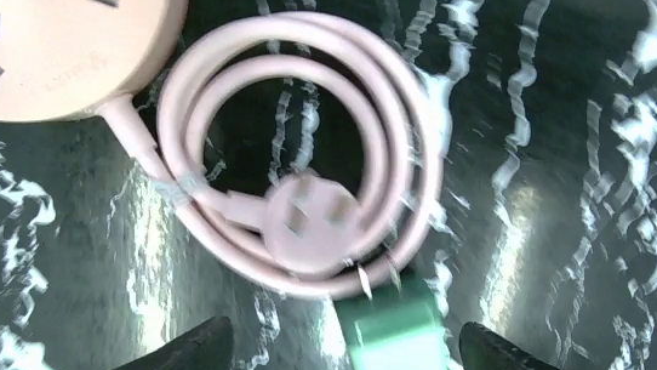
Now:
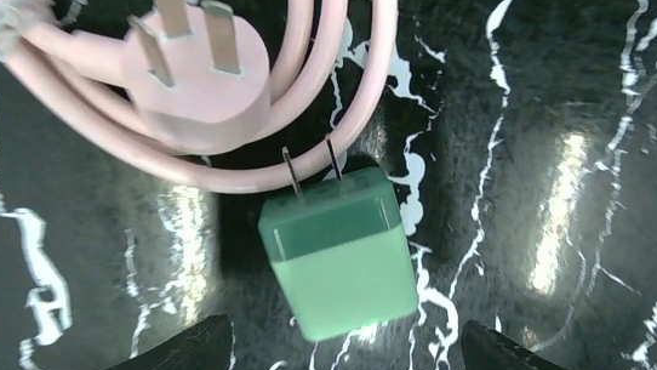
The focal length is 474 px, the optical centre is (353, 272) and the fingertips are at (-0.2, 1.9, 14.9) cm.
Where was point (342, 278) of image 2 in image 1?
[399, 358]
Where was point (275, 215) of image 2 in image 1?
[354, 313]
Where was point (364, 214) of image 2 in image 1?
[416, 313]
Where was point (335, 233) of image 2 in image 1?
[397, 327]
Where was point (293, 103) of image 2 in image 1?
[372, 239]
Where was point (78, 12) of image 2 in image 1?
[218, 172]
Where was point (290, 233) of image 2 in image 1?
[367, 328]
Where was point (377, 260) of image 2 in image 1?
[424, 345]
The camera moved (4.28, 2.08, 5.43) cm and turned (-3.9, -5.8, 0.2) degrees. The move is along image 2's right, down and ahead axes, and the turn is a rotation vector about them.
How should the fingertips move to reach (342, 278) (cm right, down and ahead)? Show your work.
In image 1: (399, 358)
Lens distortion: small
With the camera's turn undone = (399, 358) rotated by (3.9, 5.8, -0.2) degrees = (448, 326)
Disparity in x = 448 − 342 = 106 px
Pixels from centre = 448 − 353 = 95 px
Depth = (focal length × move right − pixels from centre × move ahead) ÷ disparity = (474 × 4.28 − 95 × 5.43) ÷ 106 = (2028.72 − 515.85) ÷ 106 = 1512.87 ÷ 106 = 14.3 cm
Right of the camera = (x − centre x) × depth ÷ focal length = (342 − 353) × 14.3 ÷ 474 = -0.3 cm
Down from the camera = (y − centre y) × depth ÷ focal length = (278 − 272) × 14.3 ÷ 474 = 0.2 cm
Offset = (right, down, depth) − fingertips = (-0.3, 0.2, 14.3) − (-0.2, 1.9, 14.9) = (-0.1, -1.7, -0.6) cm
Would the fingertips close on that exact spot? maybe
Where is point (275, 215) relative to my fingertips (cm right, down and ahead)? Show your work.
In image 1: (354, 313)
Lens distortion: small
With the camera's turn undone = (354, 313) rotated by (3.9, 5.8, -0.2) degrees = (402, 281)
Disparity in x = 402 − 275 = 127 px
Pixels from centre = 402 − 353 = 49 px
Depth = (focal length × move right − pixels from centre × move ahead) ÷ disparity = (474 × 4.28 − 49 × 5.43) ÷ 127 = (2028.72 − 266.07) ÷ 127 = 1762.65 ÷ 127 = 13.9 cm
Right of the camera = (x − centre x) × depth ÷ focal length = (275 − 353) × 13.9 ÷ 474 = -2.3 cm
Down from the camera = (y − centre y) × depth ÷ focal length = (215 − 272) × 13.9 ÷ 474 = -1.7 cm
Offset = (right, down, depth) − fingertips = (-2.3, -1.7, 13.9) − (-0.2, 1.9, 14.9) = (-2.1, -3.6, -1.0) cm
Would the fingertips close on that exact spot? no
